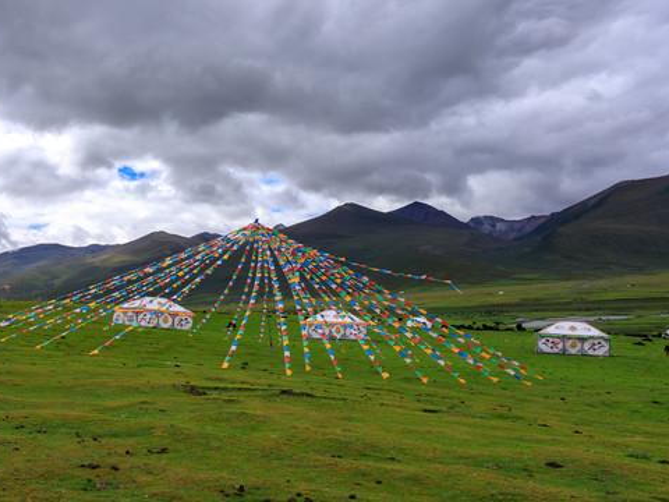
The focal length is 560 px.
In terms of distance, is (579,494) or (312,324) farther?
(312,324)

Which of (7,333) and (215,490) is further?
(7,333)

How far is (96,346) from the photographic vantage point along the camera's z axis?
130ft

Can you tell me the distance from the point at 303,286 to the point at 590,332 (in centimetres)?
4059

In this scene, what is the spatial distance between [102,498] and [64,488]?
934mm

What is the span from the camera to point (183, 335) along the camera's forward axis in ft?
180

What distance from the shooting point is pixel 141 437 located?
1431cm

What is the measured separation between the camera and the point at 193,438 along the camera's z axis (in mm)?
14302

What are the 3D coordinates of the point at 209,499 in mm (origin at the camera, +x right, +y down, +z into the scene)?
(-2276, 4534, 10047)

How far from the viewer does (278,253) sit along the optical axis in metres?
33.6

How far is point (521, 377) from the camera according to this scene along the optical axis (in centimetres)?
3971

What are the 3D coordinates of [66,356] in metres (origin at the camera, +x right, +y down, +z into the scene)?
(-15.71, 6.17, 31.92)

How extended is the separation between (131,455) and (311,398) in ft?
35.5

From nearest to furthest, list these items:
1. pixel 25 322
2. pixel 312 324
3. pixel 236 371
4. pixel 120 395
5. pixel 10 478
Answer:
pixel 10 478, pixel 120 395, pixel 236 371, pixel 25 322, pixel 312 324

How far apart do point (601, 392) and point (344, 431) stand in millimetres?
23774

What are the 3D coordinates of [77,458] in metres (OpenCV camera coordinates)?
(-5.61, 4.52, 11.91)

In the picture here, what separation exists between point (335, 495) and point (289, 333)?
193 ft

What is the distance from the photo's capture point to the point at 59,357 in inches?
1208

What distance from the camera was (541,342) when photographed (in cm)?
6143

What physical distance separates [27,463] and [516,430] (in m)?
15.2

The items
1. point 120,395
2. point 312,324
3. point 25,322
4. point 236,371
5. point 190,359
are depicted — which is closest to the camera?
point 120,395

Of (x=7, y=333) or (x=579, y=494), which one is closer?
(x=579, y=494)

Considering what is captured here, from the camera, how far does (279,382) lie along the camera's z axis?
90.3 ft
